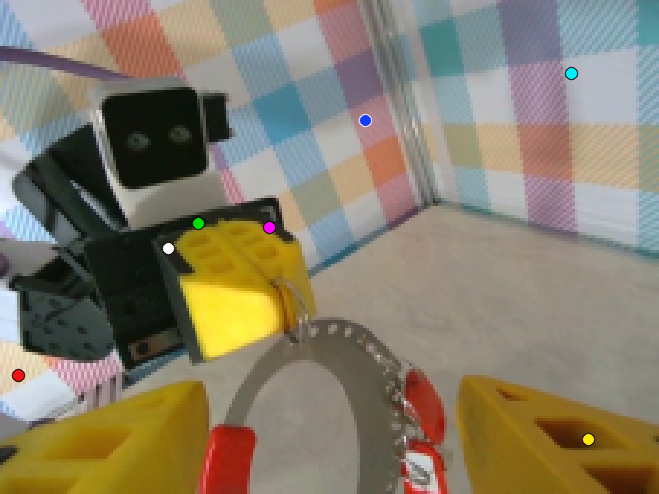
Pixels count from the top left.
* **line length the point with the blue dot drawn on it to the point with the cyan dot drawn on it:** 39 cm
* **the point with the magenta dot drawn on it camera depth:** 18 cm
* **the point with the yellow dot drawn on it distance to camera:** 7 cm
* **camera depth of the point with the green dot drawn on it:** 19 cm
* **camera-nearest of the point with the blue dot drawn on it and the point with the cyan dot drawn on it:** The point with the cyan dot drawn on it
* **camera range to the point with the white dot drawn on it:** 16 cm
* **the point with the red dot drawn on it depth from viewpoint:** 68 cm
